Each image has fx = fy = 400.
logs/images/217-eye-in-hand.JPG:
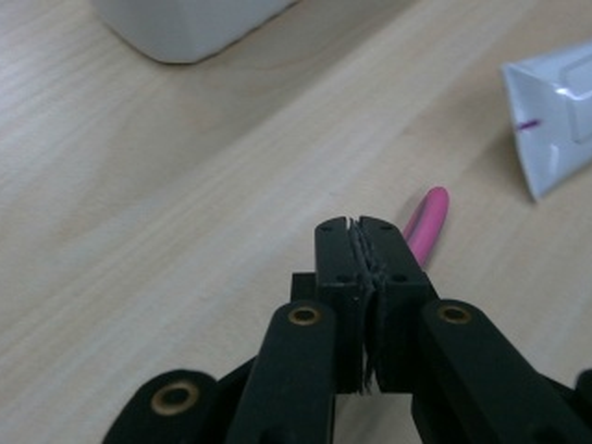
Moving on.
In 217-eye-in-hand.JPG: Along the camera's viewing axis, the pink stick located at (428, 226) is 12.1cm out.
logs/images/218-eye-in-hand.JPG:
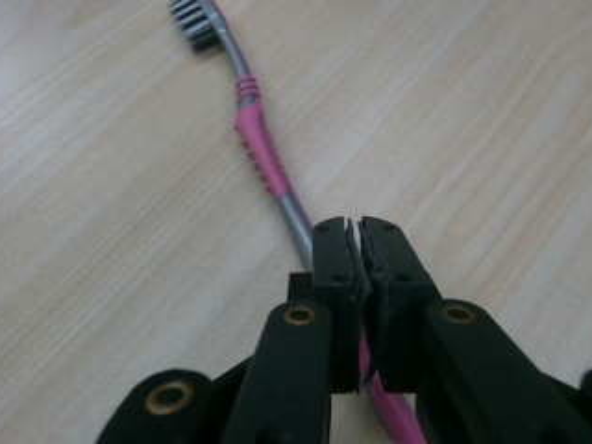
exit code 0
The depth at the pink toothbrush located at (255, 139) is 14.0cm.
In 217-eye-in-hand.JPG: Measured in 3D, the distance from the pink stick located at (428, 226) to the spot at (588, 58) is 7.5cm.
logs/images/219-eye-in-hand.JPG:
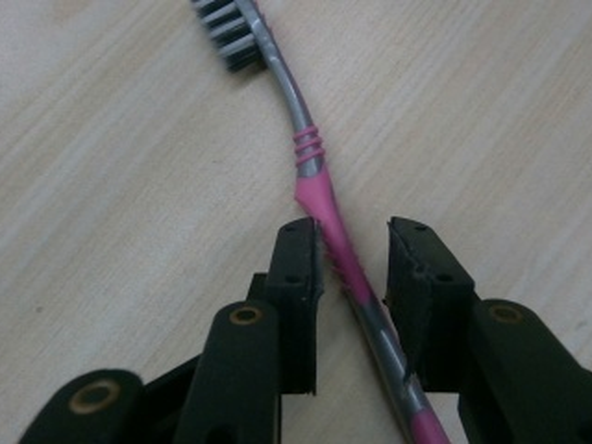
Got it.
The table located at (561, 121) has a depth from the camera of 12.1cm.
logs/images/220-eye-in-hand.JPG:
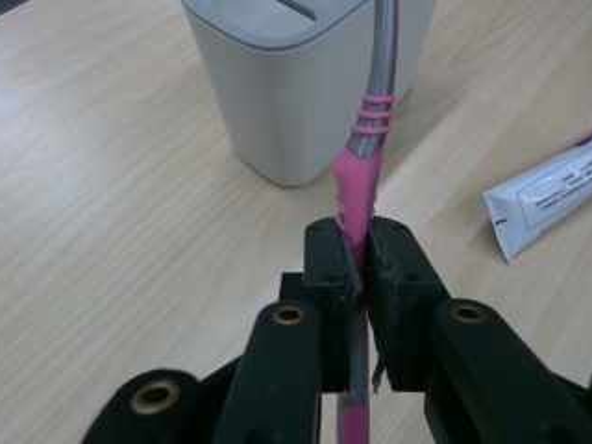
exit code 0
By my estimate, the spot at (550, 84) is 30.0cm from the camera.
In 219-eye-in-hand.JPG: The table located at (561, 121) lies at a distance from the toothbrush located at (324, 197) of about 8.0cm.
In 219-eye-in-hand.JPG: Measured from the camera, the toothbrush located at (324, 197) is 11.6cm away.
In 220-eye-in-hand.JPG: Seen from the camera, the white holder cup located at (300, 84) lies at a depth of 19.2cm.
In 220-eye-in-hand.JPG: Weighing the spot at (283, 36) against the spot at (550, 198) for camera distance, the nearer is the spot at (283, 36).
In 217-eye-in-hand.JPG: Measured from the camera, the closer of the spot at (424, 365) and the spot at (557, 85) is the spot at (424, 365).
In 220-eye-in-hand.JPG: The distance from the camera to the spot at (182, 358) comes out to 21.8cm.
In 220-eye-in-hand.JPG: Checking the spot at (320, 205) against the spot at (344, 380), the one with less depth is the spot at (344, 380).
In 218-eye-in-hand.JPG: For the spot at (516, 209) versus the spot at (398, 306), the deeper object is the spot at (516, 209).
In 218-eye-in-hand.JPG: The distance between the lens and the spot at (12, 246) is 13.8cm.
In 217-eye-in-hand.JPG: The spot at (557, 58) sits 12.0cm from the camera.
